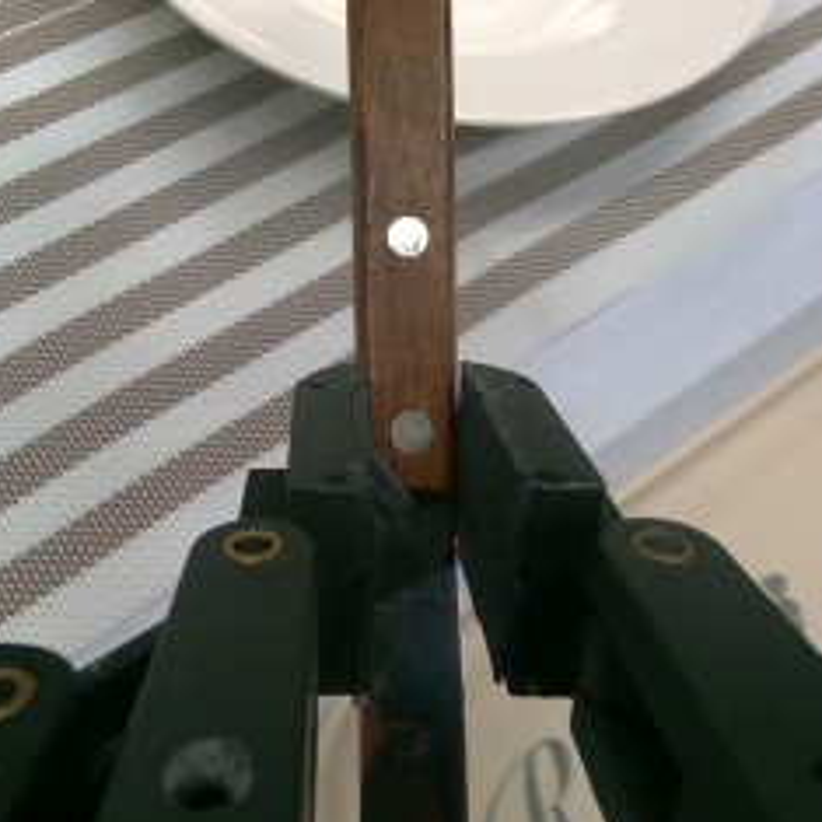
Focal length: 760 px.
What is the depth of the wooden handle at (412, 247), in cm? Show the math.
Physical size ≈ 1.2 cm
Endpoints: (353, 249), (451, 247)
Size in the image = √((451 − 353)² + (249 − 247)²) = 98 px
Distance from the camera = focal length × physical size / size in the image = 760 × 1.2 / 98 = 9.3 cm
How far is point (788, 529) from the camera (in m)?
0.19
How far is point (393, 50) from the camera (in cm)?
10.0
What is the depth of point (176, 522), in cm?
18.1
